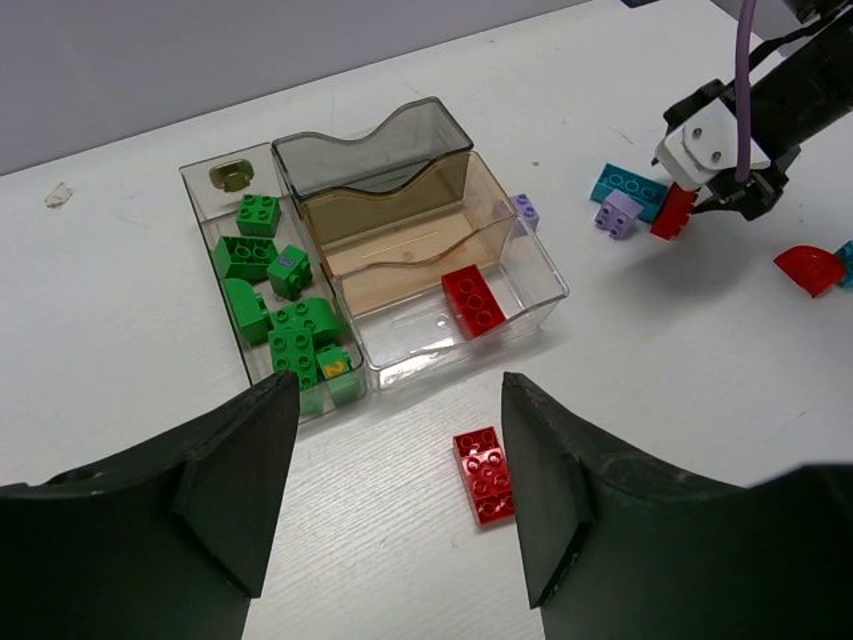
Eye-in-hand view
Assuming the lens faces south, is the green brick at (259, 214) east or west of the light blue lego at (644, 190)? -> east
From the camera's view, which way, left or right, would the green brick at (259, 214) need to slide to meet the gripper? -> right
